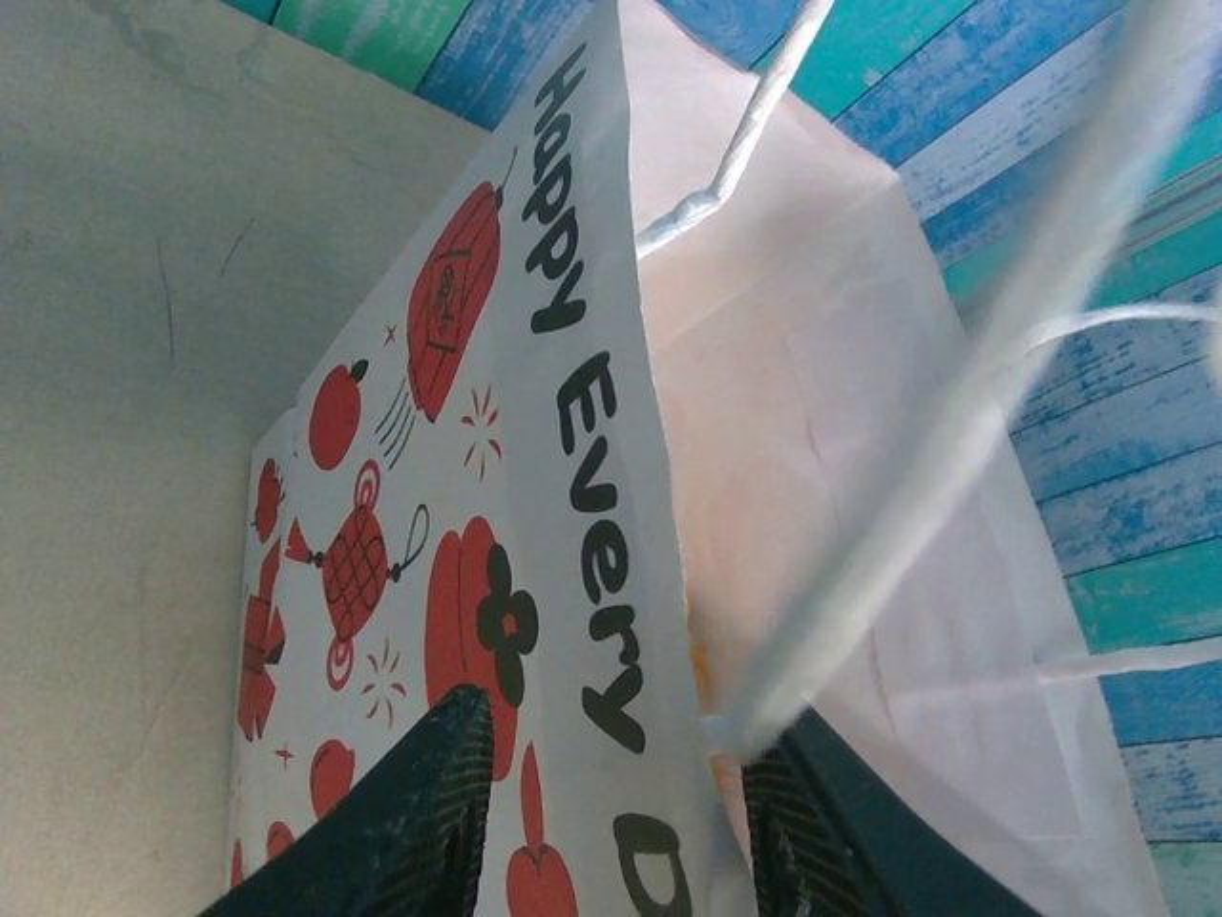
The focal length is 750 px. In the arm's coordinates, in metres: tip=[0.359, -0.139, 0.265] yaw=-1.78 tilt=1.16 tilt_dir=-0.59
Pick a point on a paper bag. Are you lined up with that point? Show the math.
Paper bag: pixel (804, 329)
Where the gripper would land, going straight down: (161, 837)
Gap right in the image: about 0.097 m
Gap up in the image: about 0.136 m
Image right, in the arm's axes = (cos(yaw), sin(yaw)) = (cos(-1.78), sin(-1.78)) = (-0.208, -0.978)
Image up, in the arm's axes = (-sin(yaw), cos(yaw)) = (0.978, -0.208)
Move = gap right * image right + gap up * image up = 0.097 * (-0.208, -0.978) + 0.136 * (0.978, -0.208) = (0.113, -0.123) m
Target = tip + move = (0.359, -0.139) + (0.113, -0.123) = (0.472, -0.262) m
Distance to move = sqrt(0.113^2 + (-0.123)^2) = 0.167 m
Lined up (within 0.02 m)? 0.167 >= 0.02, so no
